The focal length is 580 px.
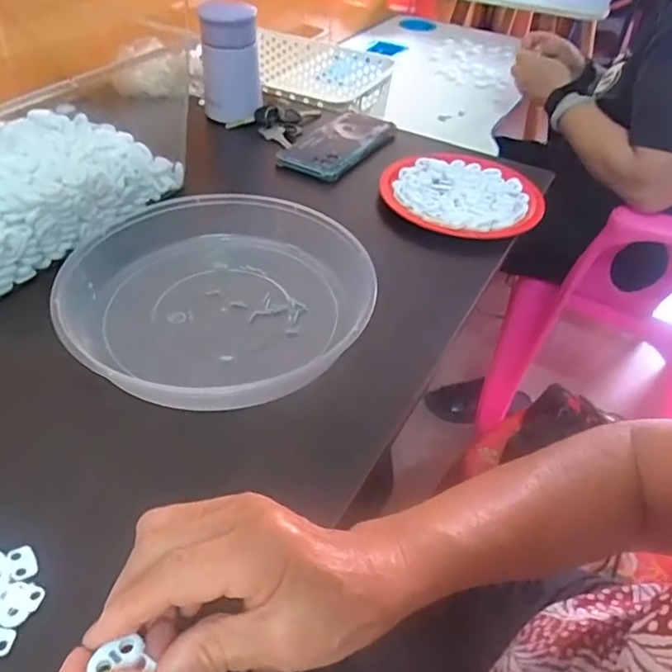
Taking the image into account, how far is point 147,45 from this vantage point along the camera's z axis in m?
0.777

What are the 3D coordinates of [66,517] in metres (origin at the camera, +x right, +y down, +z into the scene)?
(-0.199, 0.134, 0.428)

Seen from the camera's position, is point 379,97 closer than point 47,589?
No

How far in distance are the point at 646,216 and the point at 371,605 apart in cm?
82.8

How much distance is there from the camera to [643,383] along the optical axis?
4.507ft

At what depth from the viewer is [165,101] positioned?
779 mm

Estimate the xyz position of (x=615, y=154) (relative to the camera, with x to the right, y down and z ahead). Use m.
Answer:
(0.403, -0.262, 0.838)

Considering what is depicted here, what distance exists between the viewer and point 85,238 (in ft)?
1.708

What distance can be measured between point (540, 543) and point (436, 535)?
6.8 cm

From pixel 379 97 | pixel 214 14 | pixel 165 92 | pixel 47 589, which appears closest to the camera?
pixel 47 589

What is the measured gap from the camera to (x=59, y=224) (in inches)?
19.29

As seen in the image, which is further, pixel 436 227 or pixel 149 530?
pixel 436 227

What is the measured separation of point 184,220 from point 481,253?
0.282 m

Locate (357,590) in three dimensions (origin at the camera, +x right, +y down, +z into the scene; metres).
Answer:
(0.009, 0.107, 0.244)

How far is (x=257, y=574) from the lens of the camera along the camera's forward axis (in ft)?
0.740

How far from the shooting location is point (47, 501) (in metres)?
0.428

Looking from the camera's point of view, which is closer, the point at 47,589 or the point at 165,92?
the point at 47,589

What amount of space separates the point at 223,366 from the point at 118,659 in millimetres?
232

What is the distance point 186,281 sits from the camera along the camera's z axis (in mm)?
490

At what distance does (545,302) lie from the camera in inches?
42.04

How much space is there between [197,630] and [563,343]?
55.47 inches

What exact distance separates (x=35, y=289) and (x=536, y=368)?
1.205 metres

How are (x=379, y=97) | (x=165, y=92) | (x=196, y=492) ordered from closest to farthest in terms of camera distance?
1. (x=196, y=492)
2. (x=165, y=92)
3. (x=379, y=97)
